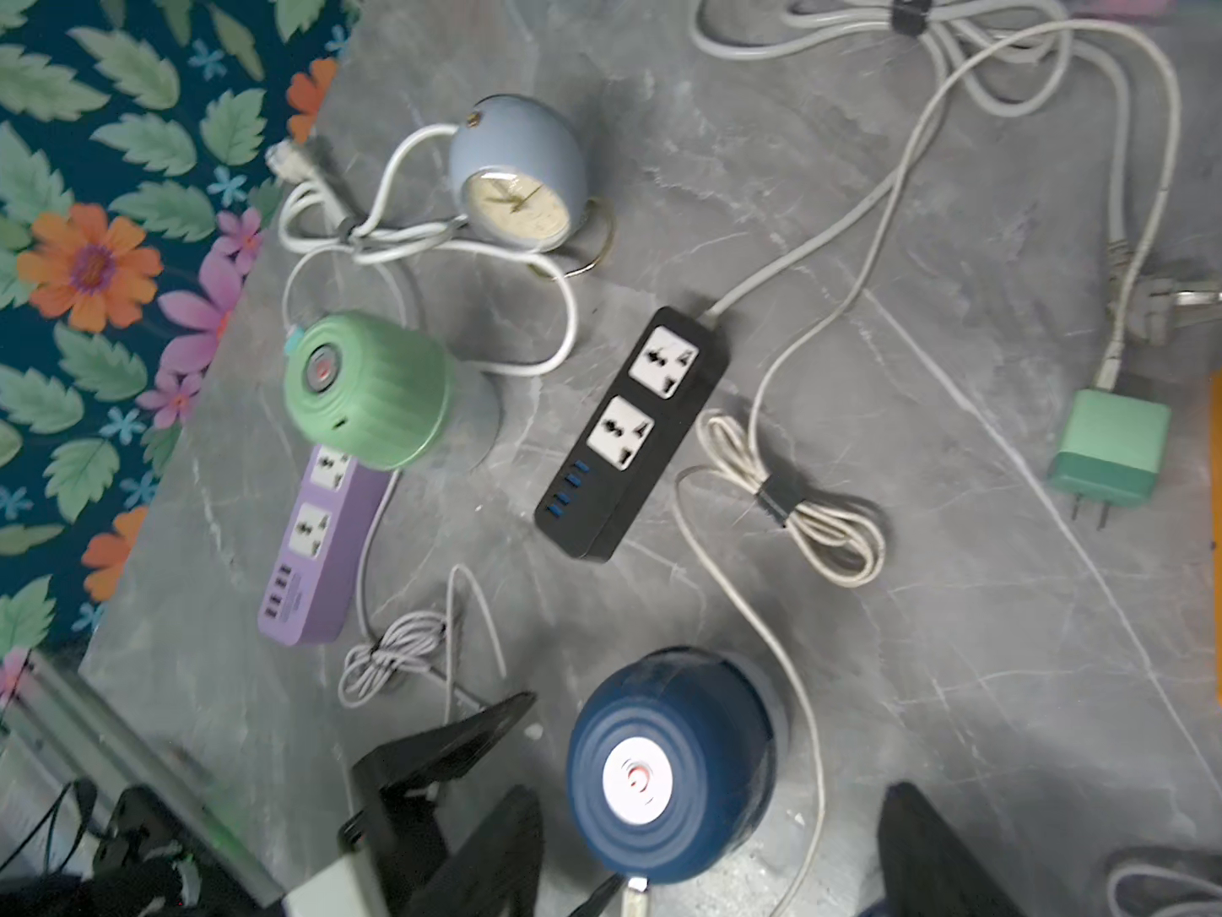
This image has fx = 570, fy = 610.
In a horizontally flipped copy of this photo, which side of the green charger block near column 1110, row 455 would the black power strip be on: right or left?
right
Scanning this photo from top to bottom, which do you reach first, the black power strip or the pale blue alarm clock?
the pale blue alarm clock
Cutting a strip off one side of this photo to lose the green charger block near column 1110, row 455 but keep the pale blue alarm clock, which side should I cut, left or right?
right
Would the pale blue alarm clock overhang the gripper less than the green charger block near column 1110, row 455 does?
no
Viewing this photo on a small screen that starts at the top and scrolls down, which of the pale blue alarm clock or the green charger block near column 1110, row 455 comes into view last?
the green charger block
In a largest-first ranking, would it be wrong to place the pale blue alarm clock behind the green charger block near column 1110, row 455?
yes
